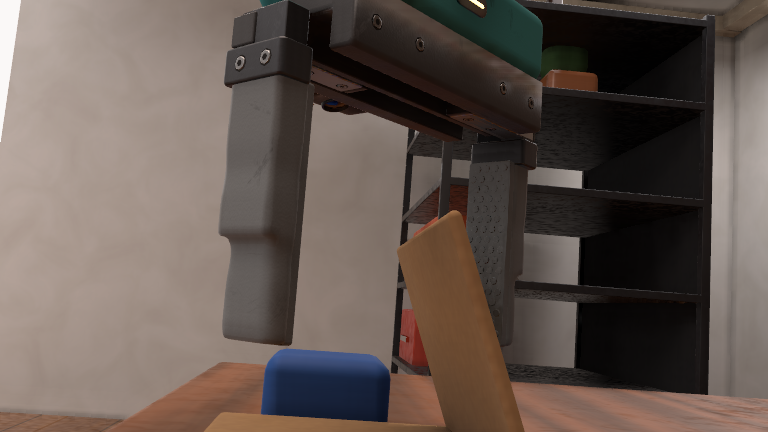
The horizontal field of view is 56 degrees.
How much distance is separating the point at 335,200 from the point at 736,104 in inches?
114.90

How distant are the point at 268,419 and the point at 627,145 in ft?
12.715

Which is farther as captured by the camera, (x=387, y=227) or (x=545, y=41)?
(x=387, y=227)

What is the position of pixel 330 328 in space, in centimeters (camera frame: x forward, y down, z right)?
(471.8, 73.4, -34.9)

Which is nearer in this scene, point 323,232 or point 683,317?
point 683,317

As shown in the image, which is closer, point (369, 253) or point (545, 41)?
point (545, 41)

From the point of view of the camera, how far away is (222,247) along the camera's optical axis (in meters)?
4.718

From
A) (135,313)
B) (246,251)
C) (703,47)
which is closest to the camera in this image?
(246,251)

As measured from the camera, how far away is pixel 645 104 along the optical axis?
314.7 centimetres

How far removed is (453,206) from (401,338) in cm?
93.5

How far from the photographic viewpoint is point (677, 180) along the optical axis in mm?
3412

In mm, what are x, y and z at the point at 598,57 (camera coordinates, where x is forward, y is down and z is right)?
(3679, -806, 1091)

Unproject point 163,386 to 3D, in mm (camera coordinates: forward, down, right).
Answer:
(4585, 1081, -1398)

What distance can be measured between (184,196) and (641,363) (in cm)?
295.4

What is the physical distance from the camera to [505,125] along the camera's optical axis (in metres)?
0.279

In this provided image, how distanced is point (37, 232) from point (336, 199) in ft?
6.307

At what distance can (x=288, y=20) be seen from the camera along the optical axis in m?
0.202

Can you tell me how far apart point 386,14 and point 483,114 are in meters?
0.067

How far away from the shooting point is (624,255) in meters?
3.941

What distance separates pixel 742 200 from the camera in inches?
194.77

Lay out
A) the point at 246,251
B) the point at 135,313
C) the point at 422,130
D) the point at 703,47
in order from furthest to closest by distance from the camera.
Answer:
the point at 135,313 → the point at 703,47 → the point at 422,130 → the point at 246,251

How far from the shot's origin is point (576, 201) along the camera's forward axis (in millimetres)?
3208

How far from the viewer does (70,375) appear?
4.543 metres
